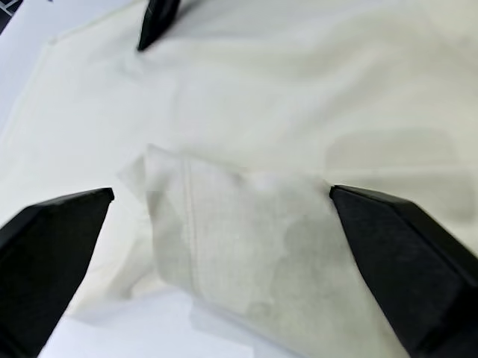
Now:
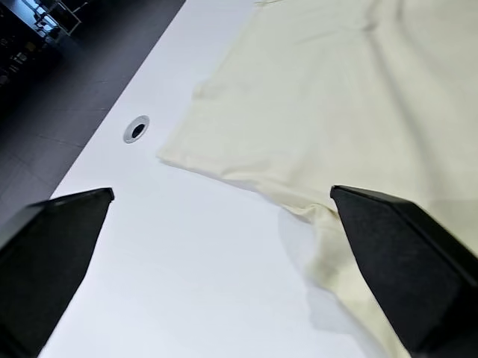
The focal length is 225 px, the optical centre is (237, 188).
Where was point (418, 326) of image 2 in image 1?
on the gripper
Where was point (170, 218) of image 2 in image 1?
out of view
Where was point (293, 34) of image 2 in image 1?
[106, 31]
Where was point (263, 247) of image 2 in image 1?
[72, 329]
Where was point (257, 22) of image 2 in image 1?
[74, 23]
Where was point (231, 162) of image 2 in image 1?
hidden
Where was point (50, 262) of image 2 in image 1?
on the gripper
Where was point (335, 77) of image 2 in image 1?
[143, 74]
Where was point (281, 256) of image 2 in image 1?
[91, 337]
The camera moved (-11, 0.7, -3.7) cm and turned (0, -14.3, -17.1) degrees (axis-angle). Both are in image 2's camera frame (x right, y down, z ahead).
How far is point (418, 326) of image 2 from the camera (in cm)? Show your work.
In image 1: it moves with the camera, so can't triangulate
Depth: about 5.6 cm
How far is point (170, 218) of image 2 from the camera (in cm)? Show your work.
In image 1: out of view, so can't triangulate
Depth: about 28.2 cm
